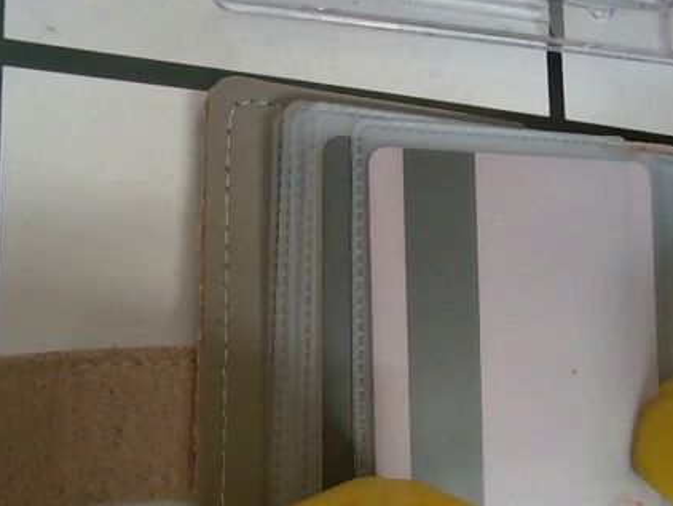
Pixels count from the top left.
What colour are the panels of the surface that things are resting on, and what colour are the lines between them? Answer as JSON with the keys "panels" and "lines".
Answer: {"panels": "white", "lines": "dark green"}
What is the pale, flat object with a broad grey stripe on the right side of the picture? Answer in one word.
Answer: Card
How far into the scene is the pale credit card at (552, 323), counting from the camera? Answer in a sentence.
Answer: The pale credit card at (552, 323) sits about 10.6 centimeters away.
depth of the white-tiled table at (90, 182)
Tell me briefly.
Answer: Approximately 9.4 centimeters.
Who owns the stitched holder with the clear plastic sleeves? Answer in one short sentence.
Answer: I can't tell from the photo who owns it.
Checking: how far is the spot at pixel (573, 110) from my camera right now? Tell me briefly.
Answer: Roughly 12.7 centimeters from the viewpoint.
